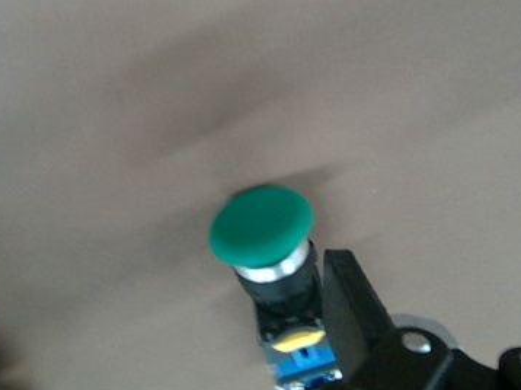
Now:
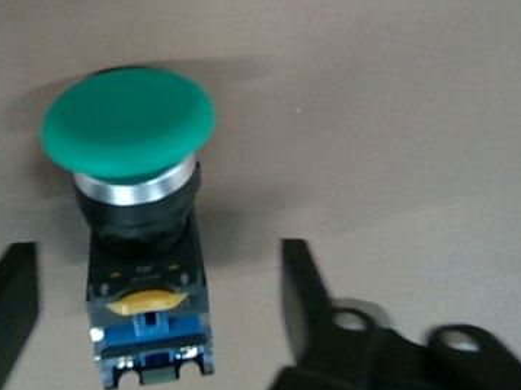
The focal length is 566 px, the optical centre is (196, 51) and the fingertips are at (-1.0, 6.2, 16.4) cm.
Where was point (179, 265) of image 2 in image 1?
[314, 313]
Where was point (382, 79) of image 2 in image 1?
[424, 155]
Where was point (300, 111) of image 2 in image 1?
[373, 191]
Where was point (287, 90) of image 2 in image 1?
[358, 179]
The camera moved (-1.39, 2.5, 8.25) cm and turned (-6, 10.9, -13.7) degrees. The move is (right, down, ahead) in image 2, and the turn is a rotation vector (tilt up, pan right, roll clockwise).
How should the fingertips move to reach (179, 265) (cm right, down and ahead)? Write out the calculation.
Same point in image 1: (314, 313)
Lens distortion: small
With the camera's turn undone = (314, 313) rotated by (6, -10.9, 13.7) degrees = (148, 249)
Shift in x = 148 - 179 = -31 px
Pixels from centre = 148 - 196 = -48 px
Depth = (focal length * move right - pixels from centre * move ahead) / shift = (566 * (-1.39) - (-48) * 8.25) / (-31) = (-786.74 - (-396)) / (-31) = -390.74 / (-31) = 12.6 cm
Right of the camera = (x - centre x) * depth / focal length = (179 - 196) * 12.6 / 566 = -0.4 cm
Down from the camera = (y - centre y) * depth / focal length = (265 - 51) * 12.6 / 566 = 4.8 cm
From the fingertips = (right, down, depth) - fingertips = (-0.4, 4.8, 12.6) - (-1.0, 6.2, 16.4) = (0.6, -1.4, -3.8) cm
Is that point where the fingertips would close? maybe
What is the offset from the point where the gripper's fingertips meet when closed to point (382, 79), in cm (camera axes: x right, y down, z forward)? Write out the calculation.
Same point in image 1: (424, 155)
Lens distortion: small
With the camera's turn undone = (424, 155) rotated by (6, -10.9, 13.7) degrees = (283, 126)
Shift in x = 283 - 382 = -99 px
Pixels from centre = 283 - 196 = 87 px
Depth = (focal length * move right - pixels from centre * move ahead) / shift = (566 * (-1.39) - 87 * 8.25) / (-99) = (-786.74 - 717.75) / (-99) = -1504.49 / (-99) = 15.2 cm
Right of the camera = (x - centre x) * depth / focal length = (382 - 196) * 15.2 / 566 = 5.0 cm
Down from the camera = (y - centre y) * depth / focal length = (79 - 51) * 15.2 / 566 = 0.8 cm
From the fingertips = (right, down, depth) - fingertips = (5.0, 0.8, 15.2) - (-1.0, 6.2, 16.4) = (6.0, -5.4, -1.2) cm
Is that point where the fingertips would close? no
